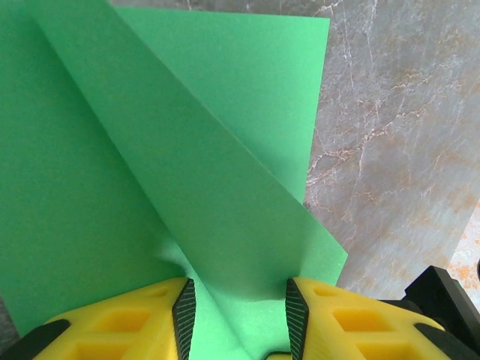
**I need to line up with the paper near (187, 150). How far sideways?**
That's 0.012 meters left.

